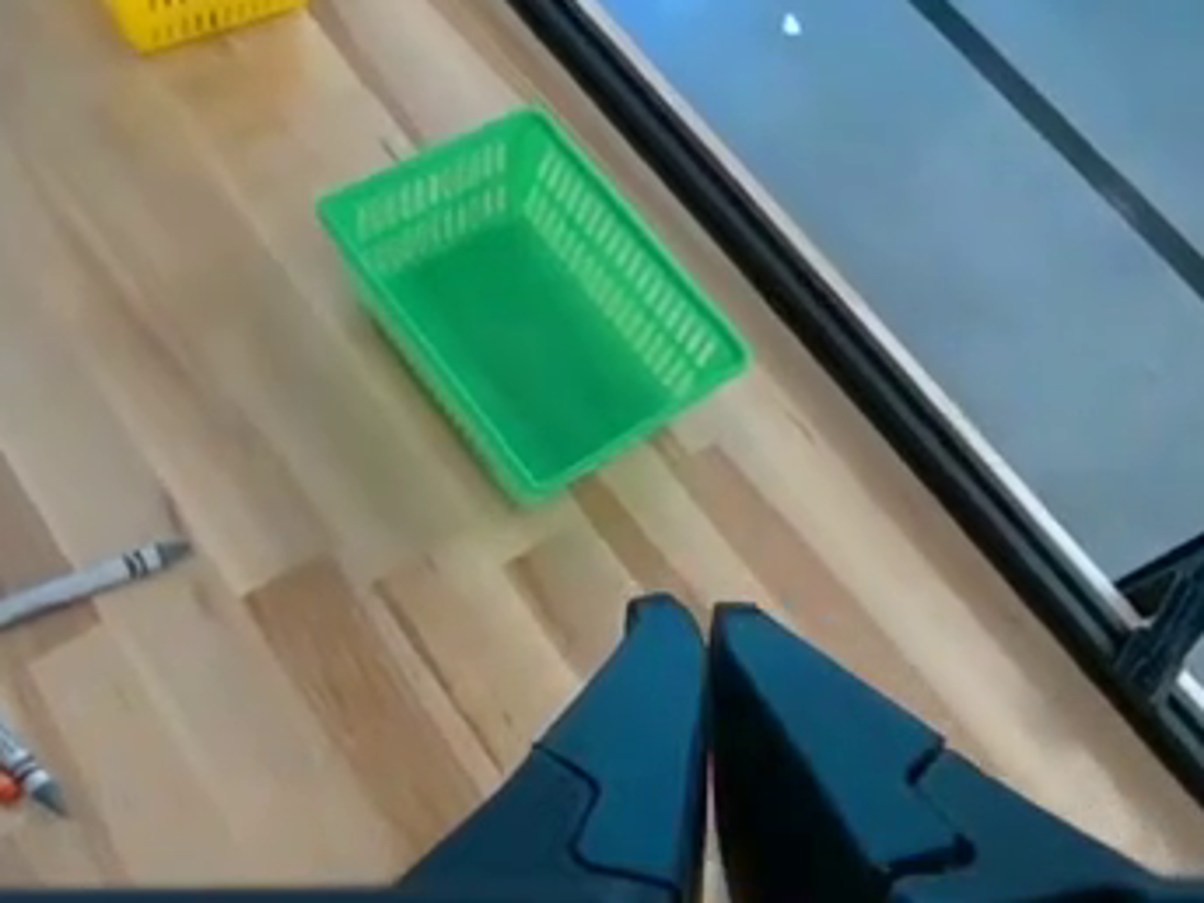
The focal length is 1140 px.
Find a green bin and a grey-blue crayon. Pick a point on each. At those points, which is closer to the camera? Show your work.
Green bin: pixel (568, 344), depth ≈ 50.5 cm
Grey-blue crayon: pixel (141, 561), depth ≈ 42.2 cm
Compare the depths: 42.2 < 50.5
Closer: grey-blue crayon
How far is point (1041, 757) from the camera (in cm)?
47.1
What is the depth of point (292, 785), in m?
0.404
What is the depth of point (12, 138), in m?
0.495
